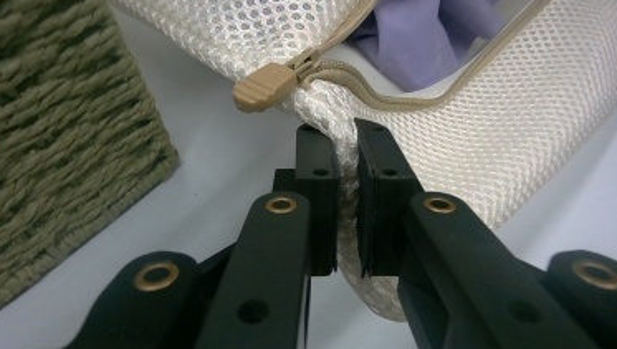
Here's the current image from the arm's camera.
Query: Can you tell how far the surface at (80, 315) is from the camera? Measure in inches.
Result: 5.2 in
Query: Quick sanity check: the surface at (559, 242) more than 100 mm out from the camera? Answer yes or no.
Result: yes
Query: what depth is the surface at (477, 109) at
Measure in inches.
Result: 6.1 in
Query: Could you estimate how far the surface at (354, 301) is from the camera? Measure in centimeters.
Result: 13.8 cm
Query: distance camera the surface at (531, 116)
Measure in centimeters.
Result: 15.2 cm
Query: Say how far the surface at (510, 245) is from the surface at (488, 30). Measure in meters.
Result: 0.118 m
